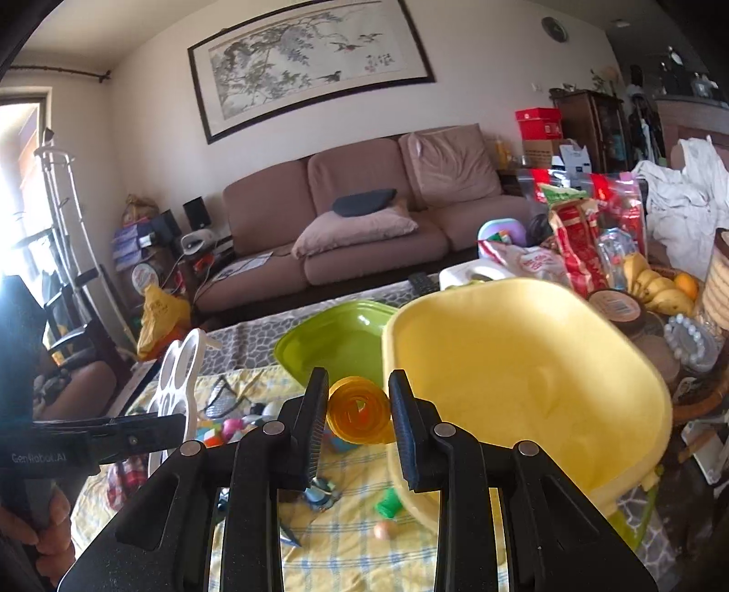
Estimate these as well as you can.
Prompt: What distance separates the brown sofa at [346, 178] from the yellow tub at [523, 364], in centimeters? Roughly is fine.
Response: around 155 centimeters

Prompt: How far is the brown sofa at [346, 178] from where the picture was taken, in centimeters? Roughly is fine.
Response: around 158 centimeters

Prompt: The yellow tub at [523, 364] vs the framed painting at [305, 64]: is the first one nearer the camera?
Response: yes

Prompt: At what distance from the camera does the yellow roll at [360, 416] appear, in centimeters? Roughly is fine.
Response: around 11 centimeters

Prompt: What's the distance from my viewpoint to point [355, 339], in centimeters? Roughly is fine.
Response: around 54 centimeters

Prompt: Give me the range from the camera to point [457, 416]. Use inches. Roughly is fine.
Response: around 11 inches

